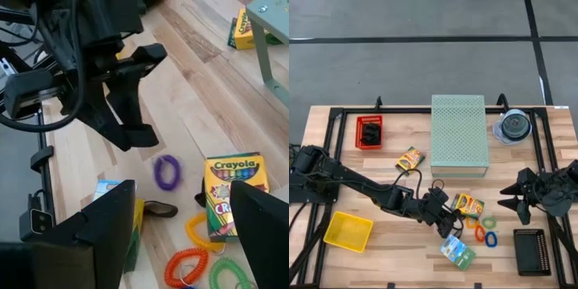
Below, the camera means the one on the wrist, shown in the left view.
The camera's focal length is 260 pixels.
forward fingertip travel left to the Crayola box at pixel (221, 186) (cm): 18.0
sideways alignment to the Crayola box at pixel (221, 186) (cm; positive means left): -6.4
